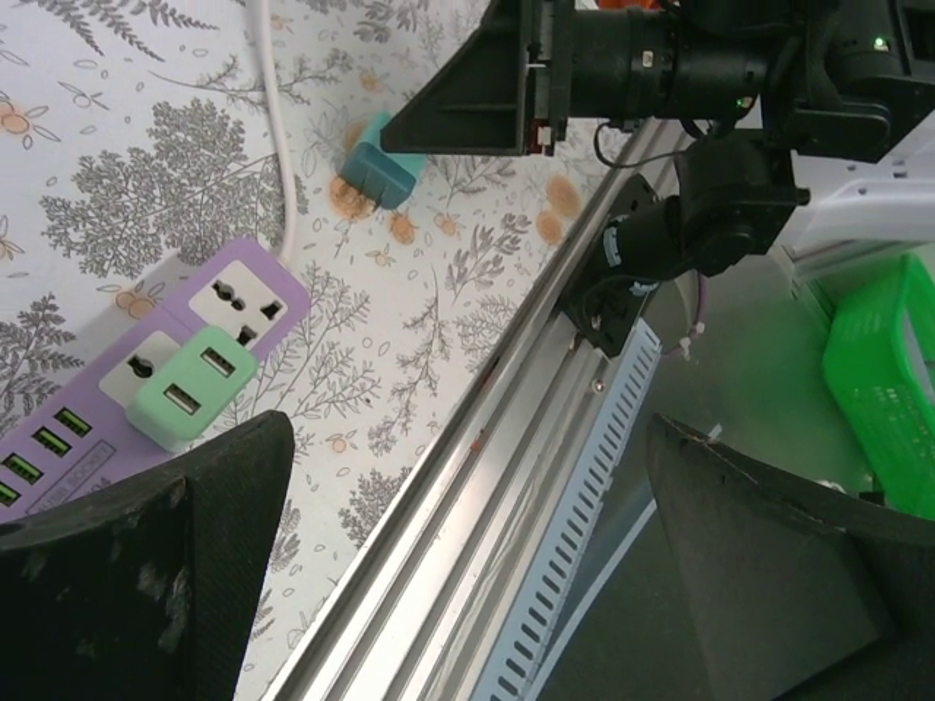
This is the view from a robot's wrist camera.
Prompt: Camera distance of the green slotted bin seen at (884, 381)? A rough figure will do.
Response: The depth of the green slotted bin seen at (884, 381) is 643 millimetres.

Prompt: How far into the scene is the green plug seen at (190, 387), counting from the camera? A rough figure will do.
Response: The green plug seen at (190, 387) sits 200 millimetres from the camera.

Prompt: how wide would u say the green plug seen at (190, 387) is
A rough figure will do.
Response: The breadth of the green plug seen at (190, 387) is about 26 millimetres.

